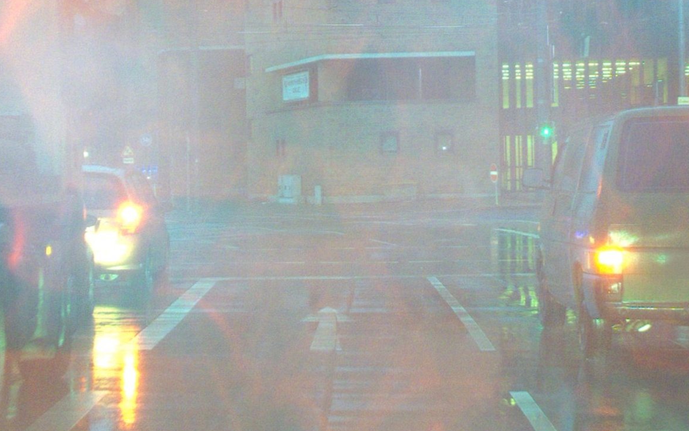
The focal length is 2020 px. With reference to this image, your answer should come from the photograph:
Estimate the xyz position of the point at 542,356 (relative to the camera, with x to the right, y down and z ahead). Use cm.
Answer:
(143, 102, 1465)

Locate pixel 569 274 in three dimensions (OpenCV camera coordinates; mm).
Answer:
(1611, 418, 14462)

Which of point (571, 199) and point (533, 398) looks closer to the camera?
point (533, 398)

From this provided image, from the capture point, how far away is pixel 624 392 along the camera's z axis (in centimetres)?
1435

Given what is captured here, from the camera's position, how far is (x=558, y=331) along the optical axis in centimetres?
1445

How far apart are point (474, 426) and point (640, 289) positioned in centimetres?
153

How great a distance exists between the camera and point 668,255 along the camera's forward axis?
1440 cm

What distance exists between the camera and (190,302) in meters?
22.6

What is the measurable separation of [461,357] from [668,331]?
4.99 ft

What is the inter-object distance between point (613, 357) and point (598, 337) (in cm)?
19

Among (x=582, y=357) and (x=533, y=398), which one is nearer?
(x=533, y=398)

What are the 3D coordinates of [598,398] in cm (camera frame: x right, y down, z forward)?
(182, 130, 1445)

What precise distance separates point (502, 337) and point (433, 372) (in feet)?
1.83

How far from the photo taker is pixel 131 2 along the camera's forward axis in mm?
9244

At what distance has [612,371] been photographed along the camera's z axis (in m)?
14.5

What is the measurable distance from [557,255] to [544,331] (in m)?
0.55

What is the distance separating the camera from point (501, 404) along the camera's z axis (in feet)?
46.9

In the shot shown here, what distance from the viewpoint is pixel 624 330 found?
47.5 feet

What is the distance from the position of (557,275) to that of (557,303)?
0.23m

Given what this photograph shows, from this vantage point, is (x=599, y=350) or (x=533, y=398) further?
(x=599, y=350)

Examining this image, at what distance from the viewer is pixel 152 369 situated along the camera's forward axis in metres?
22.8
